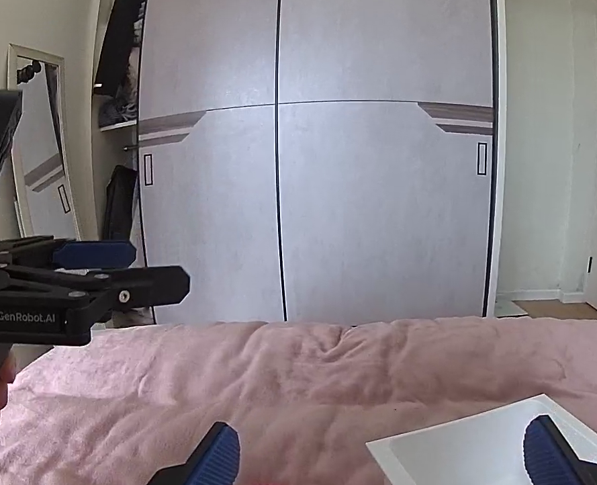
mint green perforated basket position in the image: mint green perforated basket not visible
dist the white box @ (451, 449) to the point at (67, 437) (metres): 0.43
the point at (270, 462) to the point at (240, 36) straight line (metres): 1.70
